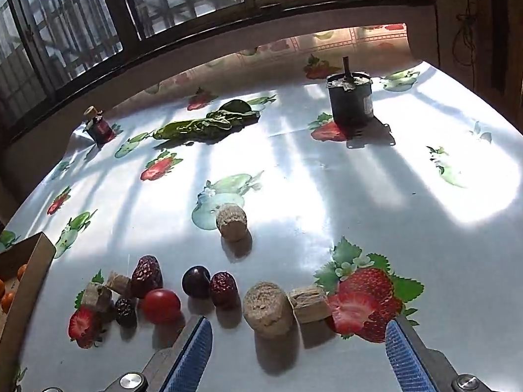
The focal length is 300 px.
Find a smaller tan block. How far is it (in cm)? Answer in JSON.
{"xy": [310, 304], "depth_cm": 19.0}
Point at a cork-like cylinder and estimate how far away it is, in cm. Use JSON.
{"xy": [268, 309], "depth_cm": 18.5}
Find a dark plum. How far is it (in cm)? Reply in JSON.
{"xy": [196, 282], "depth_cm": 22.8}
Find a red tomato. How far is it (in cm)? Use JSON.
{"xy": [160, 306], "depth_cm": 21.1}
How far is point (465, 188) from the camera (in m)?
0.253
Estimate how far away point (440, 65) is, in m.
1.098
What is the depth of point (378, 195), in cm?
27.5
